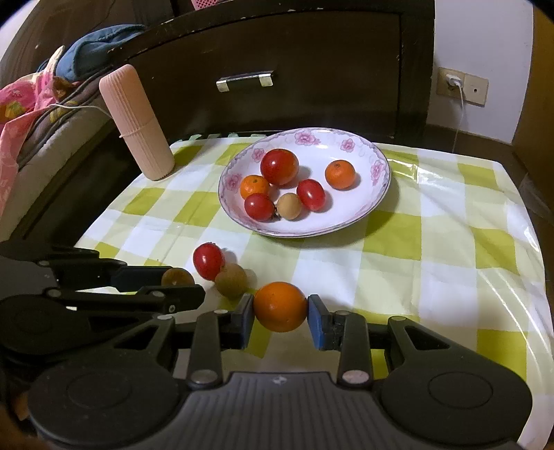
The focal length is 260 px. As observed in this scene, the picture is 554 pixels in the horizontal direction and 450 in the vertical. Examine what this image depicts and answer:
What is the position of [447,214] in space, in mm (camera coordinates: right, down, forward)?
(176, -27, 227)

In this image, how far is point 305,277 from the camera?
224 millimetres

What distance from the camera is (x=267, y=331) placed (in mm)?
199

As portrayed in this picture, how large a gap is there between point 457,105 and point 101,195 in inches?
37.82

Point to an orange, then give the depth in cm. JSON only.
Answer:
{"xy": [280, 306], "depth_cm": 13.1}

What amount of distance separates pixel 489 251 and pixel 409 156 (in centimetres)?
15.9

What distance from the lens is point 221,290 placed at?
215 mm

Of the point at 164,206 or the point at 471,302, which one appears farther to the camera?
the point at 164,206

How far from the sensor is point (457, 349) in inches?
2.38

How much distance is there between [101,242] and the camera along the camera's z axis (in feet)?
1.001

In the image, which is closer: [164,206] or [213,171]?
[164,206]

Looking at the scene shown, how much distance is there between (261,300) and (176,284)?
0.245 feet

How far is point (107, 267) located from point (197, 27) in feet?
1.198

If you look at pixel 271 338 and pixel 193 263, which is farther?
pixel 193 263

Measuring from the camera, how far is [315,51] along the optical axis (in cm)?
28.6

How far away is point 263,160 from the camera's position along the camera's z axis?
27.9cm

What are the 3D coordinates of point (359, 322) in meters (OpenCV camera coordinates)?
(0.030, 0.030, 0.089)

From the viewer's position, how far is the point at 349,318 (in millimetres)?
93
